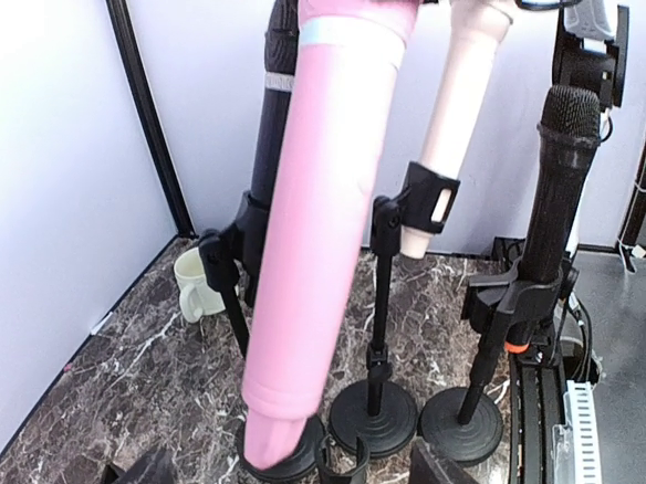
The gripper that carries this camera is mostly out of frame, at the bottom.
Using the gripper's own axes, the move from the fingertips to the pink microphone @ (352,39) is 0.02 metres to the right, 0.11 metres up and 0.06 metres forward.
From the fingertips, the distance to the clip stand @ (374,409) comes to 0.36 metres.
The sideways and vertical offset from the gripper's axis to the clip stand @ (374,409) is 0.10 metres to the right and 0.24 metres down.
